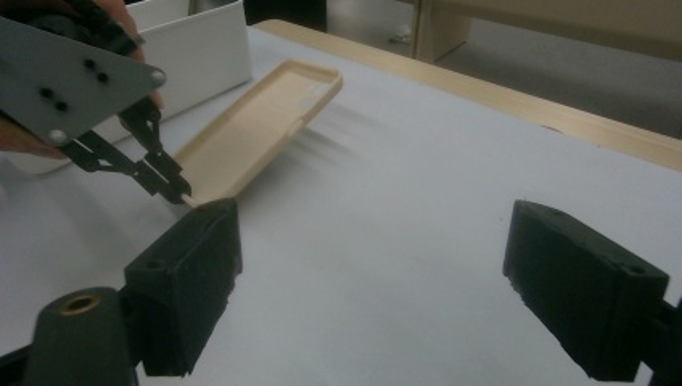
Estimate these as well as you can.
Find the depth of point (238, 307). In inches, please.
9.0 in
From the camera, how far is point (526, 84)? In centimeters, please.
181.2 cm
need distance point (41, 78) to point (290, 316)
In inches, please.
6.9 in
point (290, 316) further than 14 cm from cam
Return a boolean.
true
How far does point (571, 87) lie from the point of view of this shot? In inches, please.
69.7 in
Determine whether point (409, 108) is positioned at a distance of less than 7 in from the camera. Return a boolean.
false
